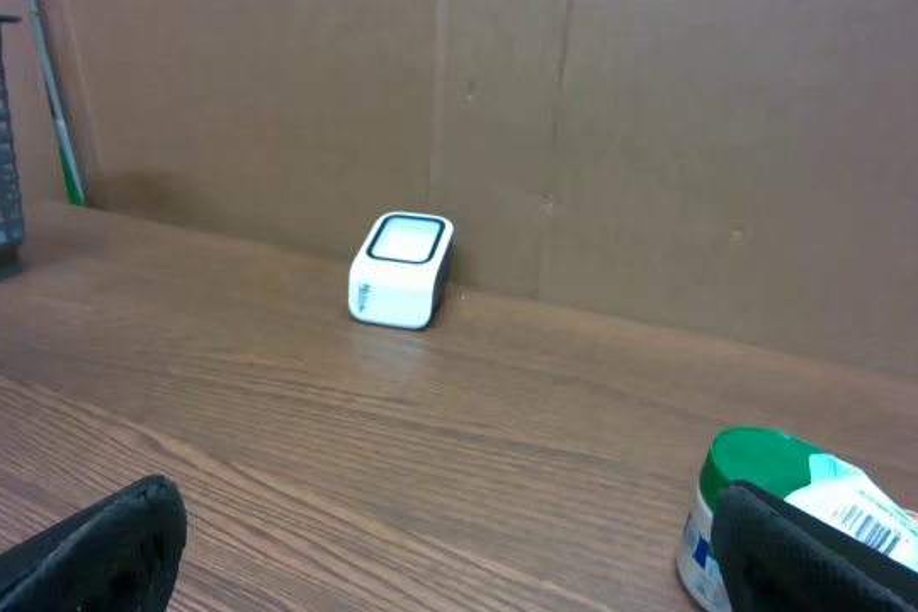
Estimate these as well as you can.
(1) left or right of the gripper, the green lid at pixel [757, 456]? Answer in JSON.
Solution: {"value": "right"}
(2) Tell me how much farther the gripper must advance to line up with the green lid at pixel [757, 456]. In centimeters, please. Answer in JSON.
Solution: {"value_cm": 15}
